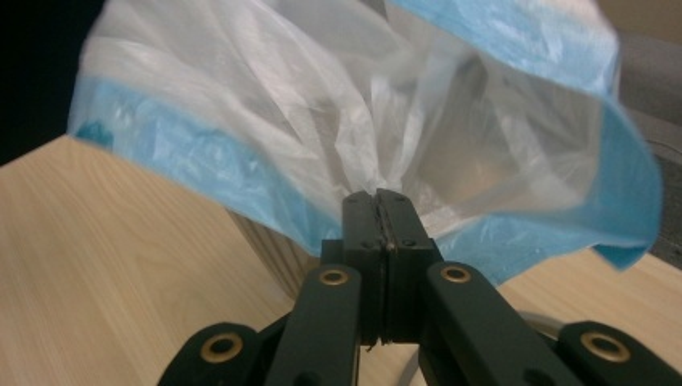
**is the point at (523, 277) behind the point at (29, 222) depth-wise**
No

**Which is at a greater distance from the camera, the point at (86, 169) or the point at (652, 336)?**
The point at (86, 169)

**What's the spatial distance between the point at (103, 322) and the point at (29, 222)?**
Around 0.193 m

